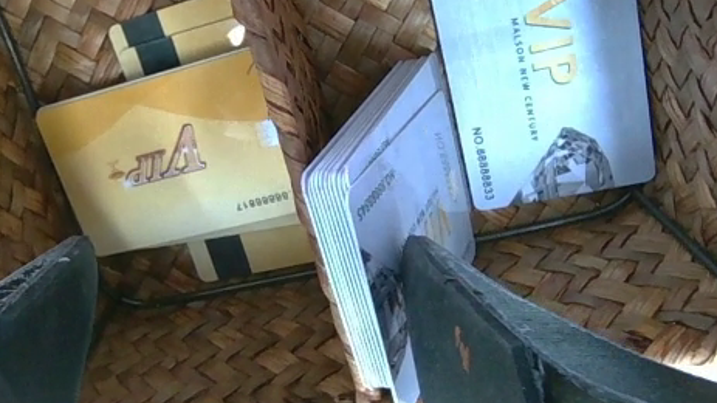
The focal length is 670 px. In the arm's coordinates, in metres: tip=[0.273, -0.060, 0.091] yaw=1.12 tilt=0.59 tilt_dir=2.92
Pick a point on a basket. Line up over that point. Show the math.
Basket: at (229, 368)
Where the gripper would land: (285, 154)
Offset right in the picture ≈ -0.011 m
Offset up in the picture ≈ -0.053 m
Picture right, in the arm's axes = (cos(yaw), sin(yaw)) = (cos(1.12), sin(1.12)) = (0.436, 0.900)
Picture up, in the arm's axes = (-sin(yaw), cos(yaw)) = (-0.900, 0.436)
Move = offset right · picture right + offset up · picture up = -0.011 · (0.436, 0.900) + (-0.053) · (-0.900, 0.436) = (0.043, -0.033) m
Target = tip + move = (0.273, -0.060) + (0.043, -0.033) = (0.316, -0.093) m
Length of the move = √(0.043² + (-0.033)²) = 0.054 m
Lined up before moving (within 0.02 m)? 0.054 ≥ 0.02, so no
